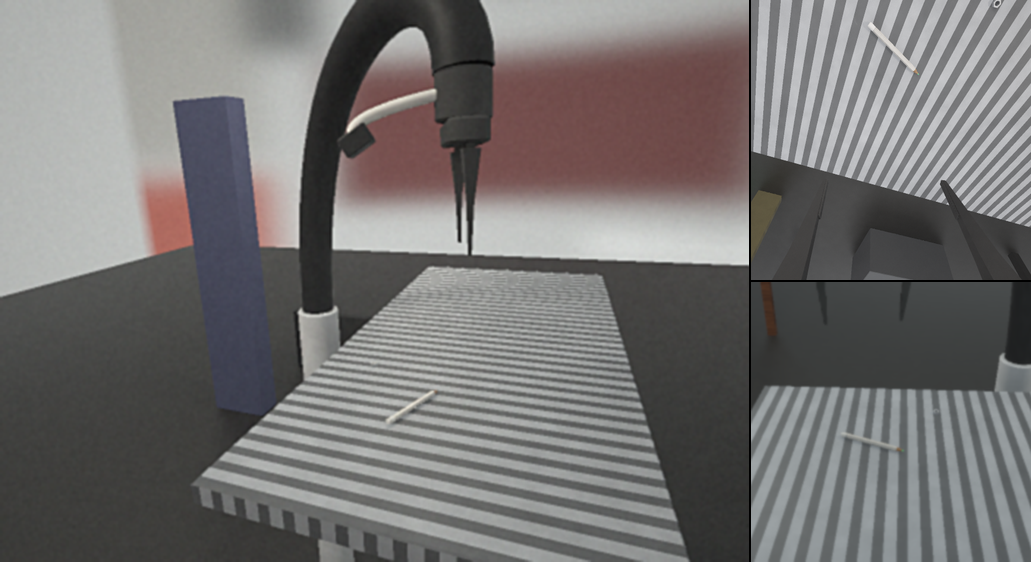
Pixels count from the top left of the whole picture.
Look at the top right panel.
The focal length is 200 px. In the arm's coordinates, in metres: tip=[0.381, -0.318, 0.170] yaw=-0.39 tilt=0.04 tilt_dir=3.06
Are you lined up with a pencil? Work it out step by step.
Pencil: at (892, 48)
Where the gripper would land: (878, 88)
Offset right in the image: about 0.019 m
Offset up in the image: about 0.070 m
Image right, in the arm's axes = (cos(yaw), sin(yaw)) = (cos(-0.39), sin(-0.39)) = (0.925, -0.380)
Image up, in the arm's axes = (-sin(yaw), cos(yaw)) = (0.380, 0.925)
Move = offset right * image right + offset up * image up = 0.019 * (0.925, -0.380) + 0.070 * (0.380, 0.925) = (0.044, 0.058) m
Goal = tip + move = (0.381, -0.318) + (0.044, 0.058) = (0.425, -0.260) m
Distance to move = sqrt(0.044^2 + 0.058^2) = 0.073 m
Lined up (within 0.02 m)? 0.073 >= 0.02, so no
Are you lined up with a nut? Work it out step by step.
Nut: at (994, 2)
Where the gripper would land: (878, 88)
Offset right in the image: about 0.162 m
Offset up in the image: about 0.135 m
Image right, in the arm's axes = (cos(yaw), sin(yaw)) = (cos(-0.39), sin(-0.39)) = (0.925, -0.380)
Image up, in the arm's axes = (-sin(yaw), cos(yaw)) = (0.380, 0.925)
Move = offset right * image right + offset up * image up = 0.162 * (0.925, -0.380) + 0.135 * (0.380, 0.925) = (0.201, 0.063) m
Goal = tip + move = (0.381, -0.318) + (0.201, 0.063) = (0.582, -0.255) m
Distance to move = sqrt(0.201^2 + 0.063^2) = 0.211 m
Lined up (within 0.02 m)? 0.211 >= 0.02, so no
